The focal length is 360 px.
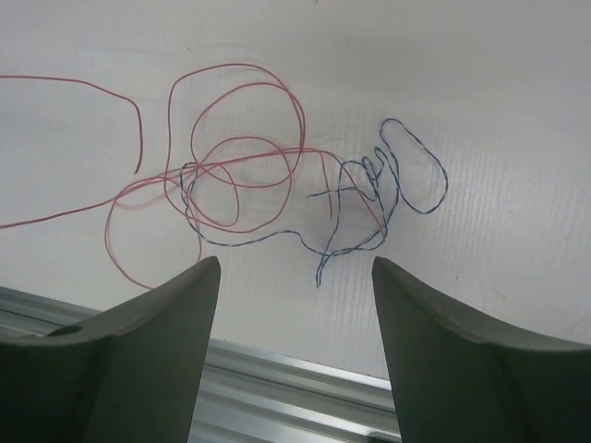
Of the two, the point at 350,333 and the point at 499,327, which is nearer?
the point at 499,327

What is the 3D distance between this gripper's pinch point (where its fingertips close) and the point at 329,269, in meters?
0.118

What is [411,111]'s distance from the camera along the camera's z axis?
235 millimetres

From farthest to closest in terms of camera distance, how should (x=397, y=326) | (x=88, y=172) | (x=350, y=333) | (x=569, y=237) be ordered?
(x=88, y=172)
(x=350, y=333)
(x=569, y=237)
(x=397, y=326)

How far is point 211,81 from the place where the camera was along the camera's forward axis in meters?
0.265

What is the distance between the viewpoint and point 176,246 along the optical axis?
0.958ft

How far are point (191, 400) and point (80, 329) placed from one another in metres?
0.053

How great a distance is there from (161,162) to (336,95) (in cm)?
14.5

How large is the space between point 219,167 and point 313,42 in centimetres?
11.1

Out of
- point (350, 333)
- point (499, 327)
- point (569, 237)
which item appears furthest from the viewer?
point (350, 333)

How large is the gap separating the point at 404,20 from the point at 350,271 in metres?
0.170

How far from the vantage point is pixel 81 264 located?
31.8 cm

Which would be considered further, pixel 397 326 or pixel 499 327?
pixel 397 326

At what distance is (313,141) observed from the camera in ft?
0.831

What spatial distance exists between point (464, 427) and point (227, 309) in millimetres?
236

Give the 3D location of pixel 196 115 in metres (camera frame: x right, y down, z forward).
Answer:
(-0.076, -0.084, 0.272)

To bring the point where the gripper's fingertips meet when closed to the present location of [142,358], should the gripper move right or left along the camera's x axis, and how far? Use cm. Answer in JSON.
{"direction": "left", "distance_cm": 3.2}

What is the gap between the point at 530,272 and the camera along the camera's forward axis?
23.2 cm

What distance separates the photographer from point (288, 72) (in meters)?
0.251

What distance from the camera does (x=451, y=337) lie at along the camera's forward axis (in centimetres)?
7.4

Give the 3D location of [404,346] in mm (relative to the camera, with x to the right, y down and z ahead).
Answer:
(32, 36, 107)

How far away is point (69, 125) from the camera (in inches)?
11.80

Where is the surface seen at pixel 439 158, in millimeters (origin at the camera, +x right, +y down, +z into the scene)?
(93, -45, 235)

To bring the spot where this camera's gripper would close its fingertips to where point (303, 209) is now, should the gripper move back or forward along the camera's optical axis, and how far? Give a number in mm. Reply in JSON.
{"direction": "forward", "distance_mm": 113}

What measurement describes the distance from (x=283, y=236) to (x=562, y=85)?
20.1 cm

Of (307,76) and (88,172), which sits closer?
(307,76)

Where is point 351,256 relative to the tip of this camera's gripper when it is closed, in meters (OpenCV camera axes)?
(0.041, 0.004, 0.109)
